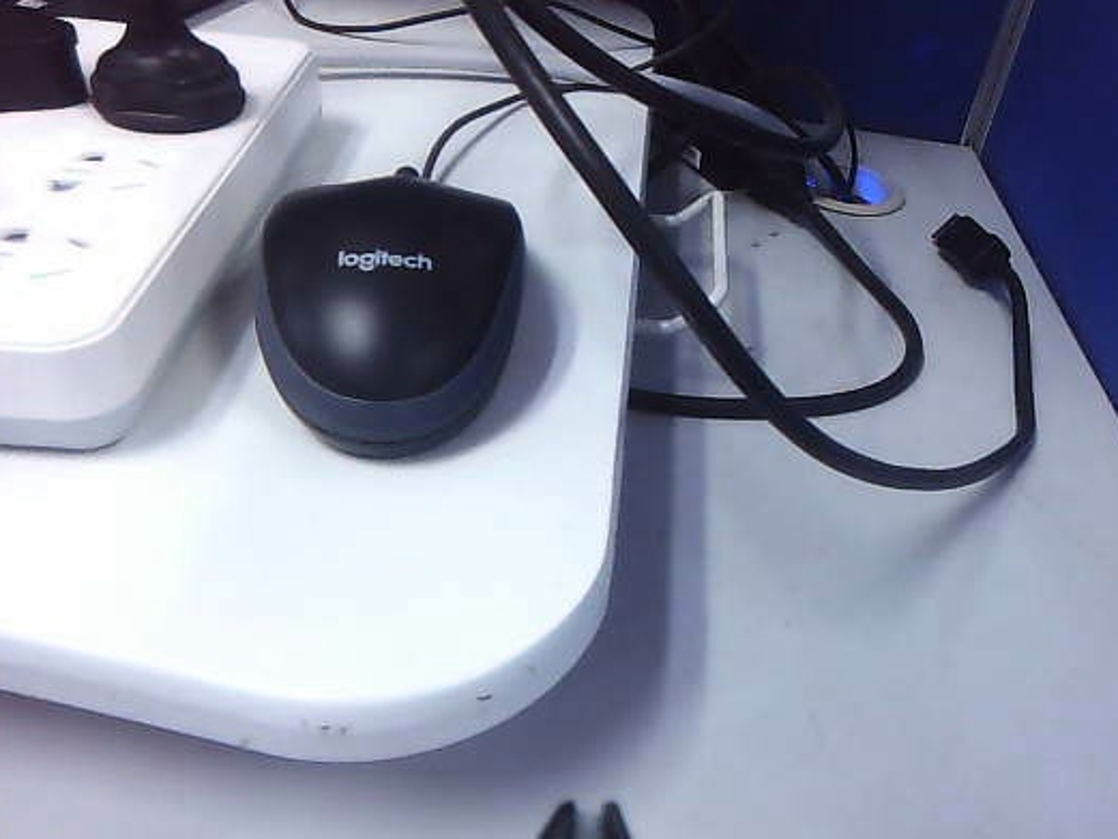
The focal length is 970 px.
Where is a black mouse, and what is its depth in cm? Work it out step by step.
Location: (387, 312)
Endpoints: (256, 314), (520, 314)
Span in pixels = 520 - 256 = 264 px
Real span ≈ 5.7 cm
Distance = focal length · real span / span in pixels = 970 · 5.7 / 264 = 20.9 cm
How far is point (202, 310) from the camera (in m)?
0.247
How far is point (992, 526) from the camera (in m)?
0.324
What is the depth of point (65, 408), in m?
0.194
